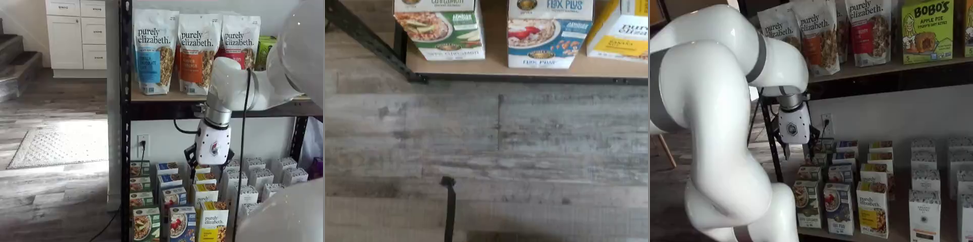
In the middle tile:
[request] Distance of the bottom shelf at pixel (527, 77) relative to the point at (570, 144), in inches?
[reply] That's roughly 7.1 inches.
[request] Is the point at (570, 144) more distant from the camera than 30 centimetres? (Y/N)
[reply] Y
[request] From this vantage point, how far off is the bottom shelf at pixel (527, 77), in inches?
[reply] Estimated at 27.1 inches.
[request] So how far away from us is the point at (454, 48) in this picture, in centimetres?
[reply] It's 60.1 centimetres away.
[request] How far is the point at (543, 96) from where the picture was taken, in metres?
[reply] The camera is 0.731 metres from the point at (543, 96).
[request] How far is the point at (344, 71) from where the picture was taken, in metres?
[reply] 0.784 metres from the camera.
